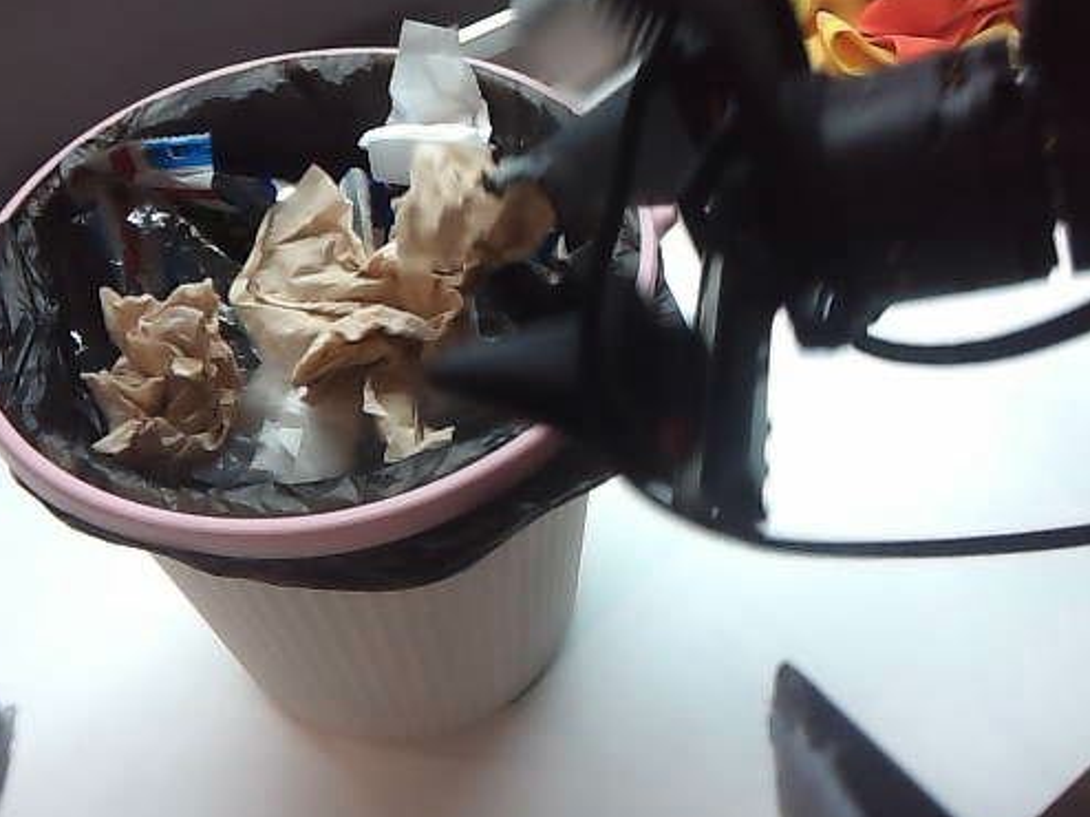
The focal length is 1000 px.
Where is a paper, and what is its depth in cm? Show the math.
Location: (166, 398)
Endpoints: (155, 300), (167, 465)
Span in pixels = √((167 − 155)² + (465 − 300)²) = 165 px
Real span ≈ 5.3 cm
Distance = focal length × real span / span in pixels = 1000 × 5.3 / 165 = 32.1 cm
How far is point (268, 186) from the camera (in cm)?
37.4
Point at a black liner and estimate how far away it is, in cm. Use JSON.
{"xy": [279, 118], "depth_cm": 44.0}
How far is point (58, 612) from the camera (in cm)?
57.1
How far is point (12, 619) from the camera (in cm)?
57.2
